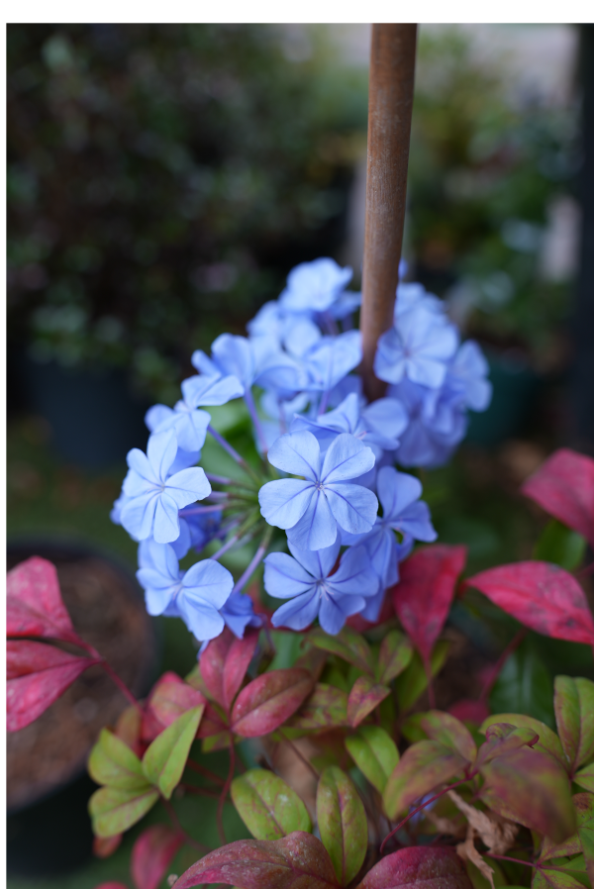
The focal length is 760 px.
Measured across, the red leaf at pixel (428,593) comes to 19 mm.
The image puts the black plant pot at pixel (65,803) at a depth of 362 mm.
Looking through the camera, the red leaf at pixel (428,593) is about 241 mm away.
